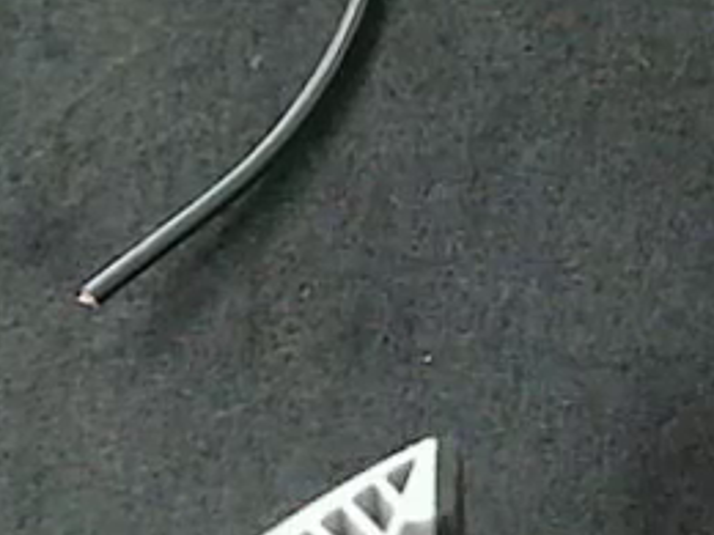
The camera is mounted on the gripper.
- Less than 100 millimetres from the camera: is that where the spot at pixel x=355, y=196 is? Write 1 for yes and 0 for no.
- 0
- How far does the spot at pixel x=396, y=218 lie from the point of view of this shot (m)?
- Approx. 0.176 metres
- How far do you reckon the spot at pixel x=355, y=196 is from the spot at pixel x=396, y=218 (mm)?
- Approx. 7 millimetres
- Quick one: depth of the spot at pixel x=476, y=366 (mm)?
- Approx. 167 millimetres
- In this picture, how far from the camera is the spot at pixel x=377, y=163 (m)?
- Approx. 0.179 metres
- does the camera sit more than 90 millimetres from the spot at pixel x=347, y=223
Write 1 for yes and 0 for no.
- 1
